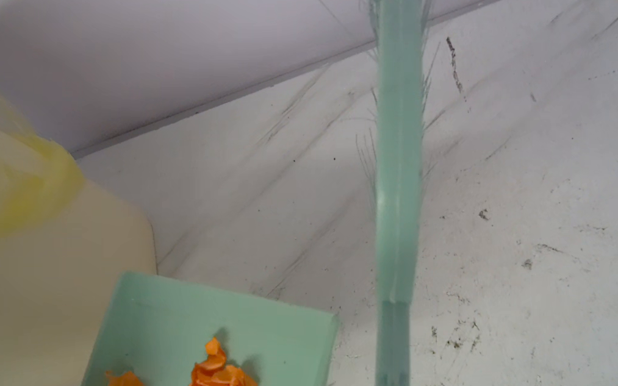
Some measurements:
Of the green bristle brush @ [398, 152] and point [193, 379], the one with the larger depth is point [193, 379].
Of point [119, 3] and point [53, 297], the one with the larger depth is point [119, 3].
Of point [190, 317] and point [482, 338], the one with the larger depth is point [482, 338].
